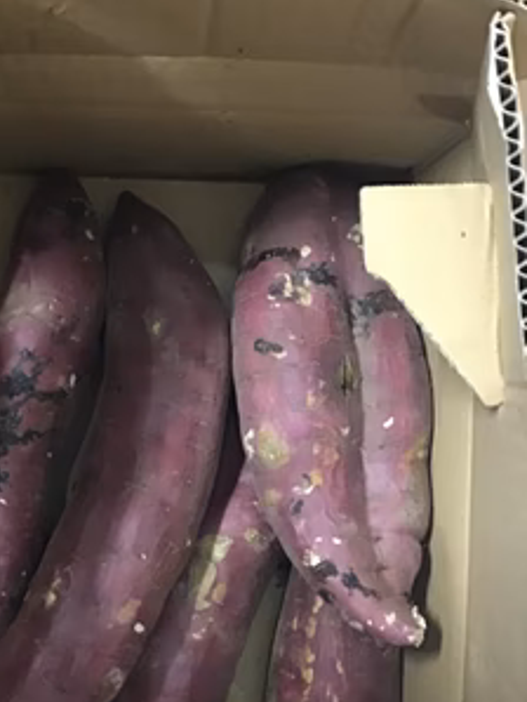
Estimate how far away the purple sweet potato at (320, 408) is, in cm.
34.5
